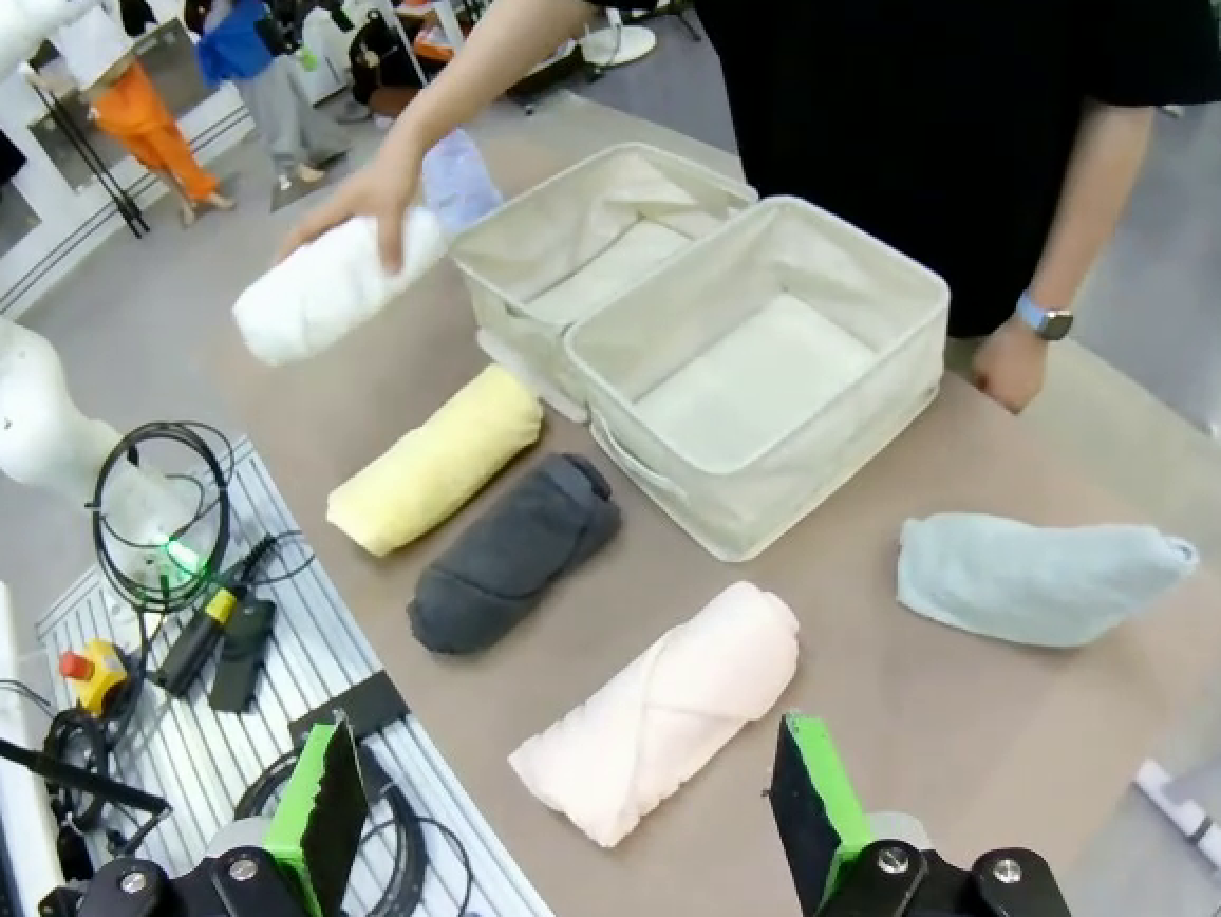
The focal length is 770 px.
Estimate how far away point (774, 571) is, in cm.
63.2
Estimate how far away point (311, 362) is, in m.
0.946
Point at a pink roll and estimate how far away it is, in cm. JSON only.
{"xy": [660, 708], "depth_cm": 51.4}
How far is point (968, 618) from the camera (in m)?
0.542
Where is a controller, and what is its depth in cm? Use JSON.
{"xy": [241, 656], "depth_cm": 89.3}
